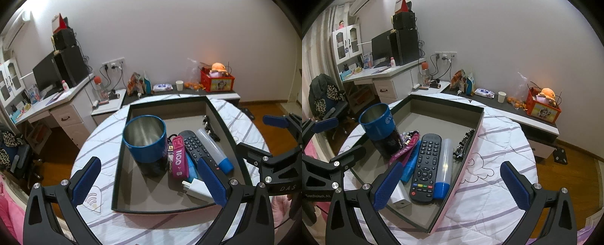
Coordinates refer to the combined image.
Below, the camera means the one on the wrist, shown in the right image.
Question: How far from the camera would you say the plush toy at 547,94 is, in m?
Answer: about 0.697 m

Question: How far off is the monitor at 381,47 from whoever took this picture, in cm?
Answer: about 97.5 cm

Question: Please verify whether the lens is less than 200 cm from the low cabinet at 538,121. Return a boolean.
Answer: true

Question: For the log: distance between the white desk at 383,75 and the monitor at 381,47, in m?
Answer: about 0.651 m

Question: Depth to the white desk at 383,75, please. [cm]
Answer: about 78.9 cm

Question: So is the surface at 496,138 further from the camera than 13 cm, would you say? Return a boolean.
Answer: true

